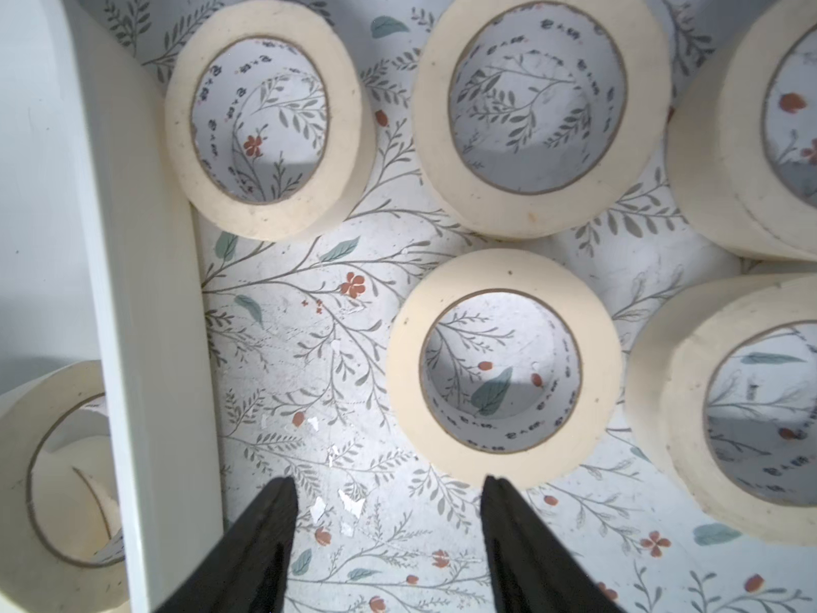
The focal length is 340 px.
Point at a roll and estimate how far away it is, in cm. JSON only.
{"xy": [762, 394], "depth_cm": 19.0}
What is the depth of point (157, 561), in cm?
15.8
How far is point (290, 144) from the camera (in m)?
0.221
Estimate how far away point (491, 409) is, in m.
0.216
